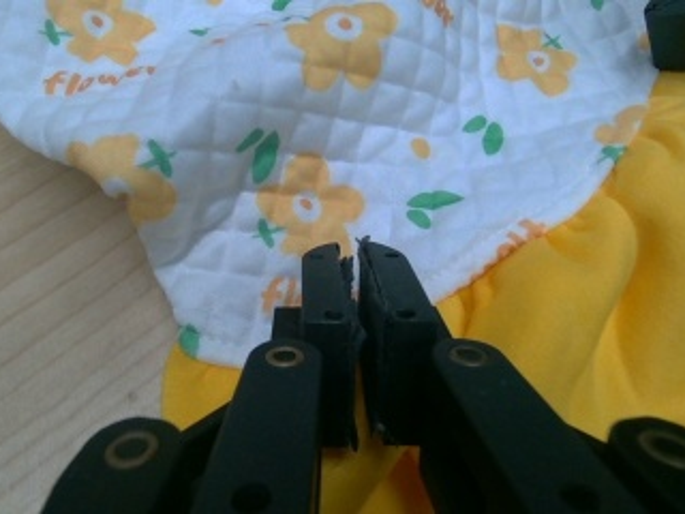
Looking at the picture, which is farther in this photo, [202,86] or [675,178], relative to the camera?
[675,178]

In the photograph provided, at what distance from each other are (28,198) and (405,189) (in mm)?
105

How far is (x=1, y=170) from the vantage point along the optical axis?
0.127 metres

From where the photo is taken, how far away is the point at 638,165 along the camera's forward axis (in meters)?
0.132

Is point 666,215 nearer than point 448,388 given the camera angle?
No

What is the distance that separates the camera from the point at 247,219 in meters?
0.098

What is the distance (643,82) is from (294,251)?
0.449ft

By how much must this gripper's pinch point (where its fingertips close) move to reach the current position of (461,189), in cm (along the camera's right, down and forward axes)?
(3.0, -2.4, 0.6)

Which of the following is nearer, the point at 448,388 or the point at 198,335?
the point at 448,388

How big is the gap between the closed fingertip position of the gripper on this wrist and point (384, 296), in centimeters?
3.3

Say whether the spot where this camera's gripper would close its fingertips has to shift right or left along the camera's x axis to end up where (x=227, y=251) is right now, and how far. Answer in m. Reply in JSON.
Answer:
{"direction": "left", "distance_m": 0.024}

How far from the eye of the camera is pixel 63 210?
0.125m

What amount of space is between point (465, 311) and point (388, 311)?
0.031 m

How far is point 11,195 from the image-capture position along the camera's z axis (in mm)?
124

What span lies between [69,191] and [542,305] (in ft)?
0.414

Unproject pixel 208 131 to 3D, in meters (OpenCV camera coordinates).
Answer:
(-0.026, -0.025, 0.090)

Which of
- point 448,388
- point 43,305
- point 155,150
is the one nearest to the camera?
point 448,388

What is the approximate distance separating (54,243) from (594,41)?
0.619 ft

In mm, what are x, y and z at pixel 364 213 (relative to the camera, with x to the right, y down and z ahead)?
(5, -10, 109)

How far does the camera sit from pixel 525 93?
146 mm

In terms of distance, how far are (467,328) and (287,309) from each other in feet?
0.128

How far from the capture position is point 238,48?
0.312 ft

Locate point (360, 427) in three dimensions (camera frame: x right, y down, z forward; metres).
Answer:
(0.003, 0.031, 0.085)

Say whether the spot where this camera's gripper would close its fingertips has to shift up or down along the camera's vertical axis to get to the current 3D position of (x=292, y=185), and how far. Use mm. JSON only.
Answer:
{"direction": "up", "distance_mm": 23}

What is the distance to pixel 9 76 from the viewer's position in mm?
99

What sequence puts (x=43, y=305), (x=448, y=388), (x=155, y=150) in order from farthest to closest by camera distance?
1. (x=43, y=305)
2. (x=155, y=150)
3. (x=448, y=388)

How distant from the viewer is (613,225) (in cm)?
11.5
